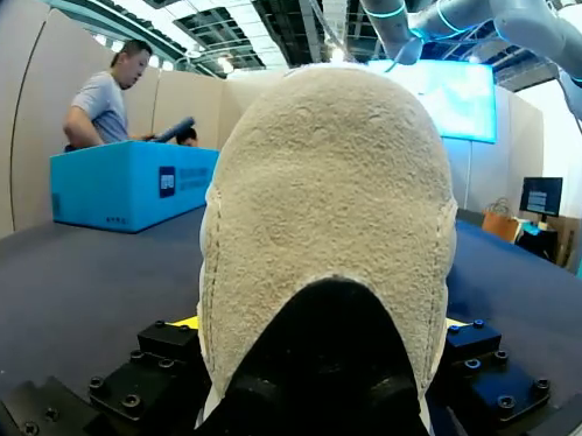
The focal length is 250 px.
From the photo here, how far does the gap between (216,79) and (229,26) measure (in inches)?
108.80

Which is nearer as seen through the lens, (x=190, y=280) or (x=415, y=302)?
(x=415, y=302)

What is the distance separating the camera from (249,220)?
0.061 meters

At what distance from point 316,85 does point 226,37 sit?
19.164ft

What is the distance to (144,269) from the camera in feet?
0.711

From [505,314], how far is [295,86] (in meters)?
0.219

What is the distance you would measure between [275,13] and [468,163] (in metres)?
4.311

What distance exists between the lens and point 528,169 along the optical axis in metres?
1.652

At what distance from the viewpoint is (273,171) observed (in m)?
0.062

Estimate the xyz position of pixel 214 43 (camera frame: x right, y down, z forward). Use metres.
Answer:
(-1.850, -3.840, 4.313)

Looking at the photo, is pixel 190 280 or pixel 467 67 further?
pixel 467 67

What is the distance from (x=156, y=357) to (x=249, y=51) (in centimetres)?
599.3

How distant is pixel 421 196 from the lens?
0.192 feet

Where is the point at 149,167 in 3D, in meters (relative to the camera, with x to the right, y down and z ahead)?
(-0.237, -0.082, 0.356)

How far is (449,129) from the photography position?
145.7cm

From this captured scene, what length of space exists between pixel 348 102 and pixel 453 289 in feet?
0.688

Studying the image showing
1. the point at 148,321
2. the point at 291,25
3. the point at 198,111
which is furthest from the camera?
the point at 291,25

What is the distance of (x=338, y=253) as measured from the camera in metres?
0.056

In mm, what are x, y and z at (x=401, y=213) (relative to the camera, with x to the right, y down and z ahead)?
(27, -1, 57)

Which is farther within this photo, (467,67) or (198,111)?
(198,111)

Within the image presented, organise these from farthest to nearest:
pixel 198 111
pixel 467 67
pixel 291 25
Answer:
pixel 291 25, pixel 198 111, pixel 467 67

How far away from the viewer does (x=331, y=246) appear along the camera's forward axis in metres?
0.057

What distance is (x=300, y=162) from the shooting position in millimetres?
61
